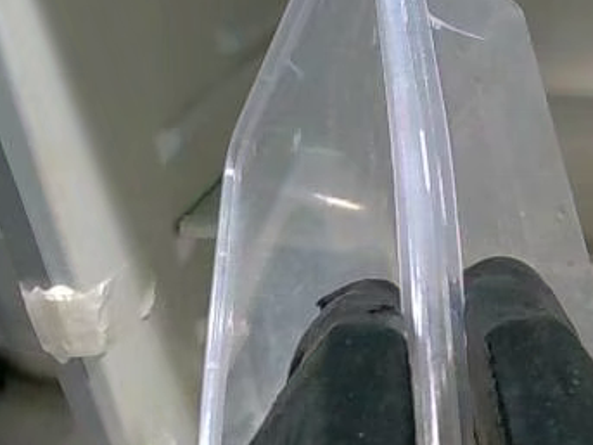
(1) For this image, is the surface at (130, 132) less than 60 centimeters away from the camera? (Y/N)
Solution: Y
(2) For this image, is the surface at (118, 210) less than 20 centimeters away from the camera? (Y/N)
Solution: N
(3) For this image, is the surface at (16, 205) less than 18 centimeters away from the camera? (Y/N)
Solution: N
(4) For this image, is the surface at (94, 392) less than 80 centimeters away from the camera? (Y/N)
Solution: Y
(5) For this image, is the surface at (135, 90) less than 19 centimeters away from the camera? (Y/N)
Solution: N
